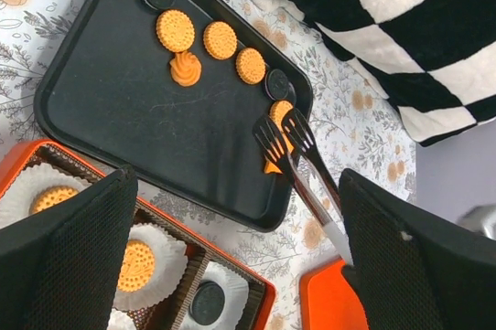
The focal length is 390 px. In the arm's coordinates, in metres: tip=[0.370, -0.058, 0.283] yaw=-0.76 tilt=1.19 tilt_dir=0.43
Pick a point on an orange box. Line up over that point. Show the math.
Orange box: at (58, 153)
Going straight down, the gripper lands at: (35, 179)
Gap right in the image ~ 0.008 m
Gap up in the image ~ 0.022 m
Image right, in the arm's axes = (cos(yaw), sin(yaw)) = (cos(-0.76), sin(-0.76)) = (0.725, -0.689)
Image up, in the arm's axes = (-sin(yaw), cos(yaw)) = (0.689, 0.725)
Move = gap right * image right + gap up * image up = 0.008 * (0.725, -0.689) + 0.022 * (0.689, 0.725) = (0.021, 0.010) m
Target = tip + move = (0.370, -0.058) + (0.021, 0.010) = (0.391, -0.048) m
Distance to move = sqrt(0.021**2 + 0.010**2) = 0.023 m
Lined up before the move (within 0.02 m)? 0.023 >= 0.02, so no
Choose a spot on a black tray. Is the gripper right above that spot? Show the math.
Black tray: at (114, 109)
Going straight down, the gripper lands at: (35, 179)
Gap right in the image ~ 0.073 m
Gap up in the image ~ 0.073 m
Image right, in the arm's axes = (cos(yaw), sin(yaw)) = (cos(-0.76), sin(-0.76)) = (0.725, -0.689)
Image up, in the arm's axes = (-sin(yaw), cos(yaw)) = (0.689, 0.725)
Move = gap right * image right + gap up * image up = 0.073 * (0.725, -0.689) + 0.073 * (0.689, 0.725) = (0.103, 0.003) m
Target = tip + move = (0.370, -0.058) + (0.103, 0.003) = (0.473, -0.055) m
Distance to move = sqrt(0.103**2 + 0.003**2) = 0.103 m
Lined up (within 0.02 m)? 0.103 >= 0.02, so no
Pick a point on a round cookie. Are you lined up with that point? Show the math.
Round cookie: at (219, 38)
Going straight down, the gripper lands at: (35, 179)
Gap right in the image ~ 0.195 m
Gap up in the image ~ 0.178 m
Image right, in the arm's axes = (cos(yaw), sin(yaw)) = (cos(-0.76), sin(-0.76)) = (0.725, -0.689)
Image up, in the arm's axes = (-sin(yaw), cos(yaw)) = (0.689, 0.725)
Move = gap right * image right + gap up * image up = 0.195 * (0.725, -0.689) + 0.178 * (0.689, 0.725) = (0.264, -0.005) m
Target = tip + move = (0.370, -0.058) + (0.264, -0.005) = (0.634, -0.063) m
Distance to move = sqrt(0.264**2 + (-0.005)**2) = 0.264 m
Lined up (within 0.02 m)? 0.264 >= 0.02, so no
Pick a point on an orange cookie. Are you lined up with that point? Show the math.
Orange cookie: at (173, 23)
Going straight down, the gripper lands at: (35, 179)
Gap right in the image ~ 0.128 m
Gap up in the image ~ 0.179 m
Image right, in the arm's axes = (cos(yaw), sin(yaw)) = (cos(-0.76), sin(-0.76)) = (0.725, -0.689)
Image up, in the arm's axes = (-sin(yaw), cos(yaw)) = (0.689, 0.725)
Move = gap right * image right + gap up * image up = 0.128 * (0.725, -0.689) + 0.179 * (0.689, 0.725) = (0.216, 0.042) m
Target = tip + move = (0.370, -0.058) + (0.216, 0.042) = (0.586, -0.016) m
Distance to move = sqrt(0.216**2 + 0.042**2) = 0.220 m
Lined up (within 0.02 m)? 0.220 >= 0.02, so no
